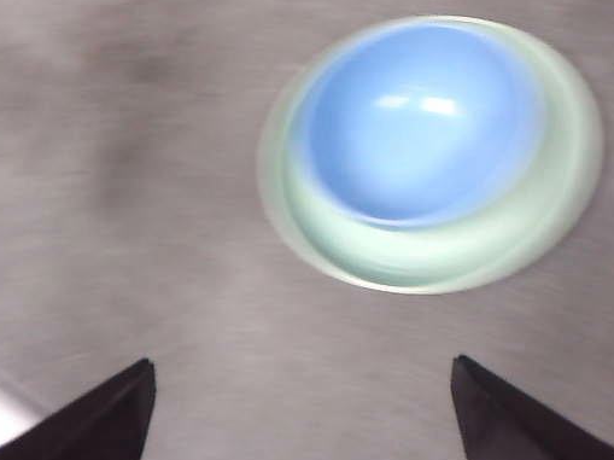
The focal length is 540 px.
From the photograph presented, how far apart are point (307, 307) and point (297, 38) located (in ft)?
0.717

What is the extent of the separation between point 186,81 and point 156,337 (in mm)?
208

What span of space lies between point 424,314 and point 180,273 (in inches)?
6.67

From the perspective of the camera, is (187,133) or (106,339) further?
(187,133)

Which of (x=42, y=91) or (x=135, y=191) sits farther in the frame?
(x=42, y=91)

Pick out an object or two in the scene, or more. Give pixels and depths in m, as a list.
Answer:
- desk (89, 198): 0.422 m

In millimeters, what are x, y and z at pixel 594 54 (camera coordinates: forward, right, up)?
(375, 194, 118)

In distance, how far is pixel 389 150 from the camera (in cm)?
38.0

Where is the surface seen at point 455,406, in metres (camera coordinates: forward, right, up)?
(0.119, 0.033, -0.039)

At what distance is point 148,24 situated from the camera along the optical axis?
47.6cm

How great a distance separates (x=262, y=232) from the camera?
0.380 m

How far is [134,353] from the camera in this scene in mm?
366

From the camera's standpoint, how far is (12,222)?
0.430m

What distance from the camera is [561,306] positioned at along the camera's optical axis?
0.319 metres

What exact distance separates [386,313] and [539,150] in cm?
14.4

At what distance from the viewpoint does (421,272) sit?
13.29 inches

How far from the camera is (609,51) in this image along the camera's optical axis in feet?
1.223

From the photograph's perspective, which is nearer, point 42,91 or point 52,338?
point 52,338
